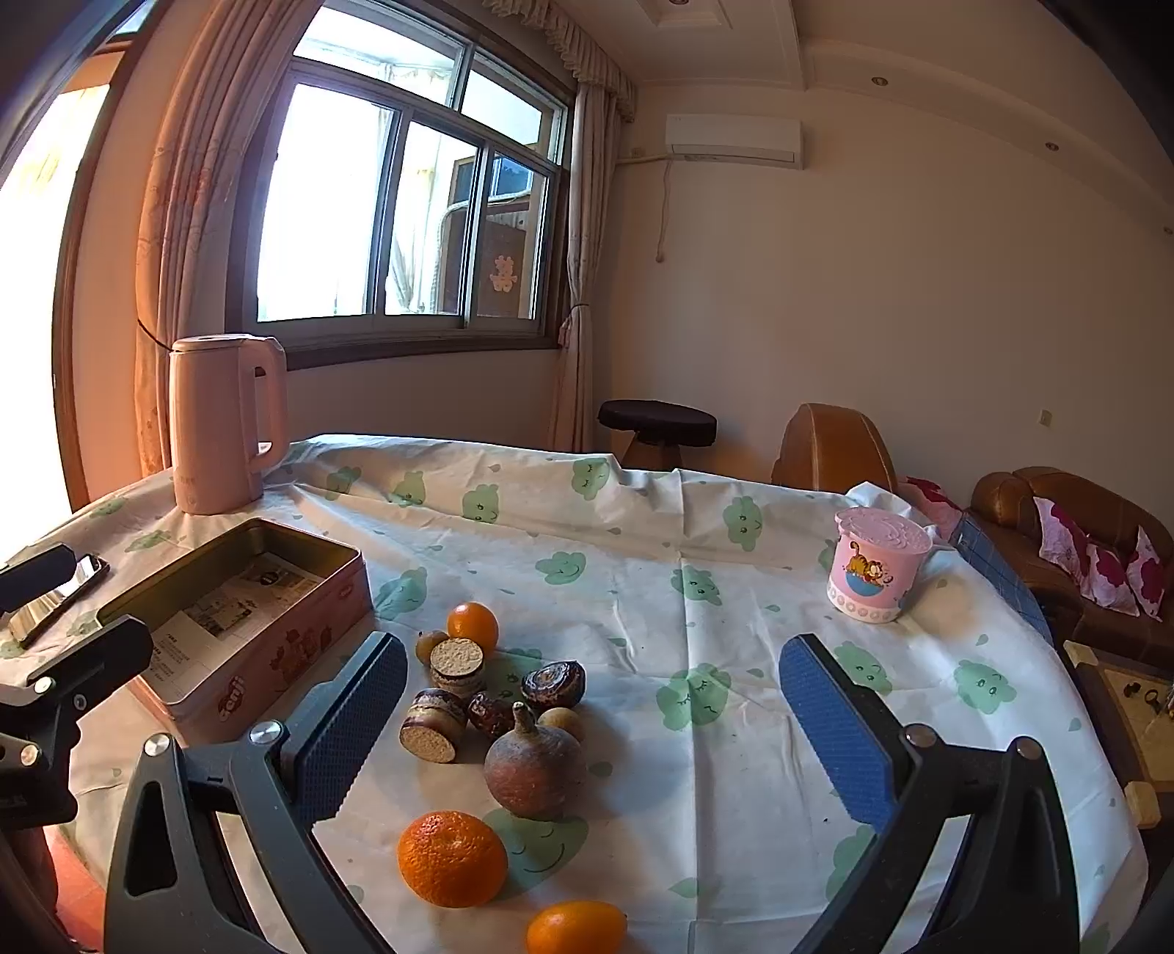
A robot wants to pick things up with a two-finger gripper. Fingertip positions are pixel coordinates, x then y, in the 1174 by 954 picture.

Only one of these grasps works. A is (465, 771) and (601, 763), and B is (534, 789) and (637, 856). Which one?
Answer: A

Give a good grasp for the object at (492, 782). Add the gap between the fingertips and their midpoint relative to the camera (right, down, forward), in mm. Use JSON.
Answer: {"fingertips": [[462, 768], [608, 775]], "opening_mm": 68, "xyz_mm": [-26, 124, 181]}

